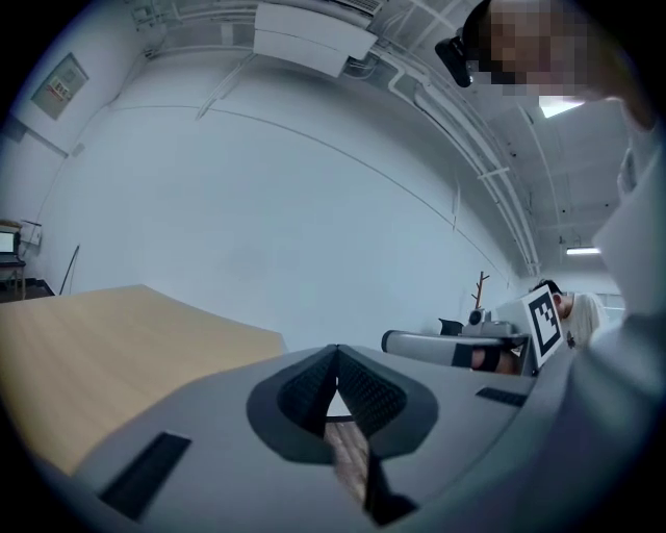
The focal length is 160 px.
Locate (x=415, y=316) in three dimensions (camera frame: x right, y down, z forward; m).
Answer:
(0.690, 0.426, 1.199)

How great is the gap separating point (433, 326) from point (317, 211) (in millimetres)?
1409

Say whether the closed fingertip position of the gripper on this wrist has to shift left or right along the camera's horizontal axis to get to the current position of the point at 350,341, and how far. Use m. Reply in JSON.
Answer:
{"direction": "right", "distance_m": 0.107}

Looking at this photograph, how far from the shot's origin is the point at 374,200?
42.22 inches

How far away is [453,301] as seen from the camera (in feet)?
4.511

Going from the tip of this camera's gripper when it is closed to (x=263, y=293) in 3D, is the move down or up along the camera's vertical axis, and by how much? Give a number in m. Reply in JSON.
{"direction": "down", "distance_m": 0.101}

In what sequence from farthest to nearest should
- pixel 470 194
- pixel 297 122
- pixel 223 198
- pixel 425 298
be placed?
pixel 470 194 → pixel 425 298 → pixel 297 122 → pixel 223 198

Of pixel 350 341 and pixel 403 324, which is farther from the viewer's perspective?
pixel 403 324

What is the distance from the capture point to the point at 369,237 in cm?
105.9

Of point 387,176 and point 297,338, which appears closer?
point 297,338

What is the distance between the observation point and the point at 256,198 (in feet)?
2.738

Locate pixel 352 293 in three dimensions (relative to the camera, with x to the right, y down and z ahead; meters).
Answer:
(0.124, 0.176, 1.022)

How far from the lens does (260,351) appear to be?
61.7 centimetres

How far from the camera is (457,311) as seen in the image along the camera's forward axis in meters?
1.408

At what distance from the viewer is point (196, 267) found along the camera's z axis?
2.406 ft

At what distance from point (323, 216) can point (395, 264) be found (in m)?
0.637

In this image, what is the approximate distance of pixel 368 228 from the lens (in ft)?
3.470

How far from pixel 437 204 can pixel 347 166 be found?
0.960 meters

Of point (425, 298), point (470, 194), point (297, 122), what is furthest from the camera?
point (470, 194)

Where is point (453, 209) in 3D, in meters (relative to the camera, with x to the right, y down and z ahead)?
(1.274, -0.605, 1.384)

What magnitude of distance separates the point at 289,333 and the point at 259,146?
1219 millimetres

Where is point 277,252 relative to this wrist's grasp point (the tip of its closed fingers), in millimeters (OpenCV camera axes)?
(-334, -135, 770)

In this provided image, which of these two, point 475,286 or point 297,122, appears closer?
point 297,122

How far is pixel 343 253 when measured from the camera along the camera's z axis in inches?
39.46

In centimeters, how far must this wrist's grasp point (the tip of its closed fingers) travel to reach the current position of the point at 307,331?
91.5

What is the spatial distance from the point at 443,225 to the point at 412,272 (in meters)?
0.641

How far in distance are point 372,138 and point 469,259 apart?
5.396 feet
